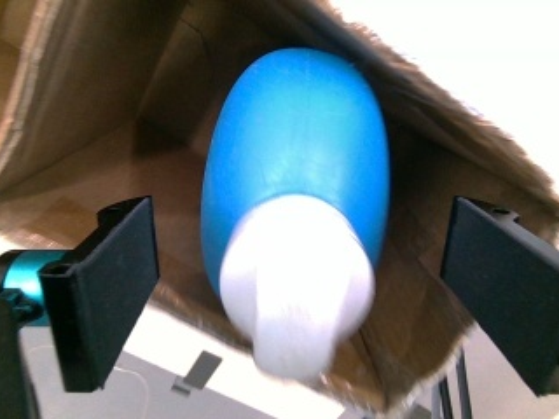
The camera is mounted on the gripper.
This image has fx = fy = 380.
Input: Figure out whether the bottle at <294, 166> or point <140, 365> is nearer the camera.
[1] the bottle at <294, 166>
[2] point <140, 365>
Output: 1
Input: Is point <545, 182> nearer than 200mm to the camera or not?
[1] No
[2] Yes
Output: 2
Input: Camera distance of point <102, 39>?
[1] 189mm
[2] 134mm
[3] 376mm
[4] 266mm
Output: 2
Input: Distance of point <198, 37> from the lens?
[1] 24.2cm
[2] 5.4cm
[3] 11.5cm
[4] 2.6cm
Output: 1
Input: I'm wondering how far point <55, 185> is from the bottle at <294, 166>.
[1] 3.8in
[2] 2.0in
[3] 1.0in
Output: 1
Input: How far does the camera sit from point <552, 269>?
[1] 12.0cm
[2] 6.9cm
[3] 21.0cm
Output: 2
